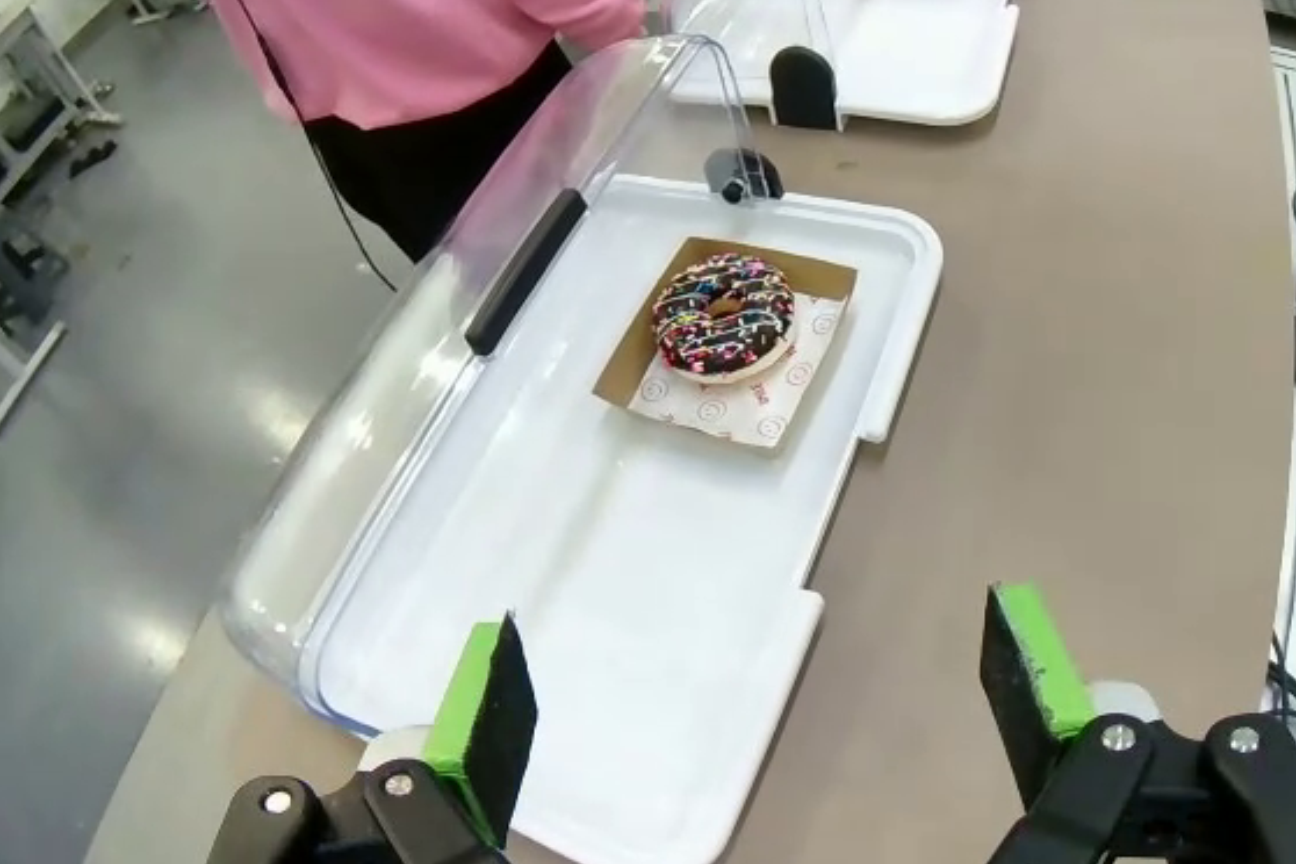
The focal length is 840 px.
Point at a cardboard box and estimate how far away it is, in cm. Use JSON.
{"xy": [749, 412], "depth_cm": 51.5}
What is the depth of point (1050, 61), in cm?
68.5
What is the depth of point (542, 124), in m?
0.456
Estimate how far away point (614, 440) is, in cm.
53.2
